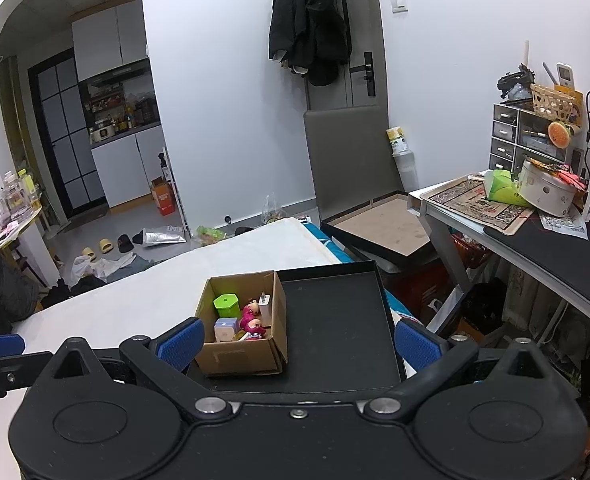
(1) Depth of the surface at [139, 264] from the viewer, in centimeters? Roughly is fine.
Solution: Maybe 176cm.
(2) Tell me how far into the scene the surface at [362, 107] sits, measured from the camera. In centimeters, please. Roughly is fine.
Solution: The surface at [362, 107] sits about 109cm away.
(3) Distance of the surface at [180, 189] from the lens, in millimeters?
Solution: The depth is 1728mm.
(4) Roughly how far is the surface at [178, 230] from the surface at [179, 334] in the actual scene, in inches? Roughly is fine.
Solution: Just about 81in.
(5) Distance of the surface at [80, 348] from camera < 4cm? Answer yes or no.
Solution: No
